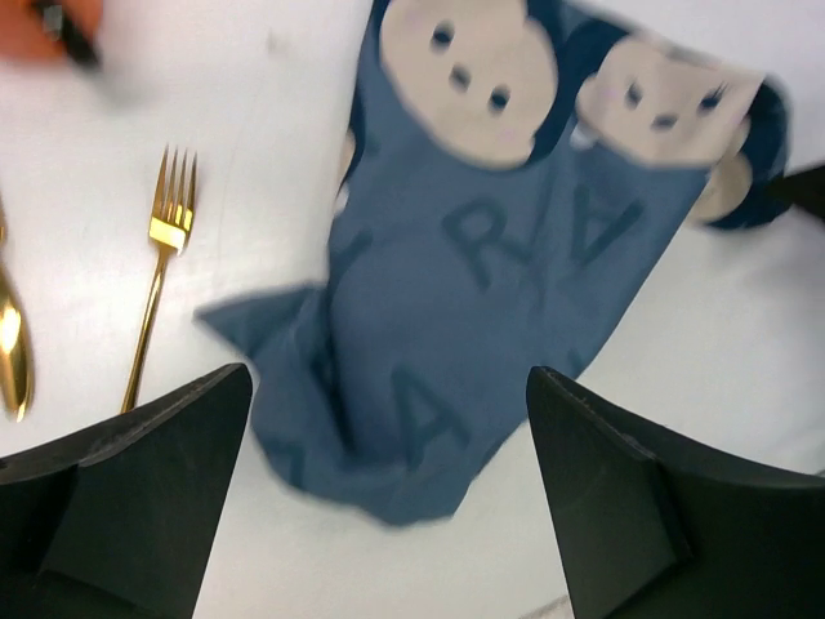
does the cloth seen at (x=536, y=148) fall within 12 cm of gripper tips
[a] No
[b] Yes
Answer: a
